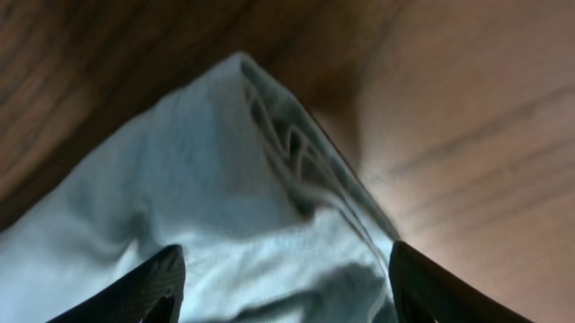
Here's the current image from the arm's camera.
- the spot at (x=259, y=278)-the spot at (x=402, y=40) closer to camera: The spot at (x=402, y=40)
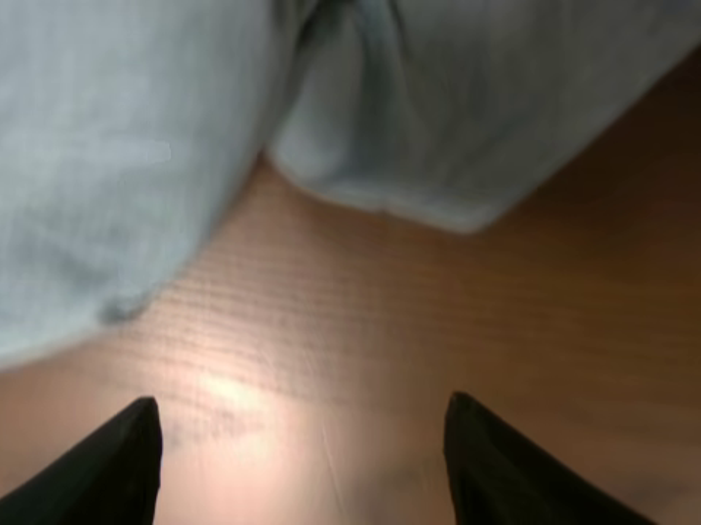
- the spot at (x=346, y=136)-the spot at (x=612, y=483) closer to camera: The spot at (x=346, y=136)
